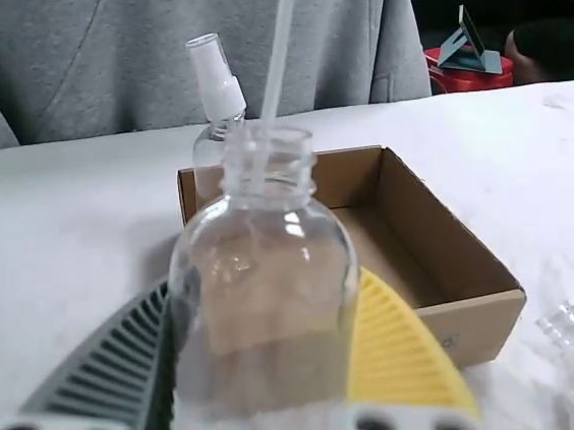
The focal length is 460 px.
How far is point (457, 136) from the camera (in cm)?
46.2
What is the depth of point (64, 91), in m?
0.45
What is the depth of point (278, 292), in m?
0.09
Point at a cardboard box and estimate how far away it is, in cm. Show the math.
Location: (432, 258)
Edge pixels: (325, 153), (505, 340)
Apparent span = √((505 − 325)² + (340 − 153)²) = 260 px
Actual span ≈ 16.4 cm
Depth = focal length × actual span ÷ apparent span = 460 × 16.4 ÷ 260 = 29.0 cm
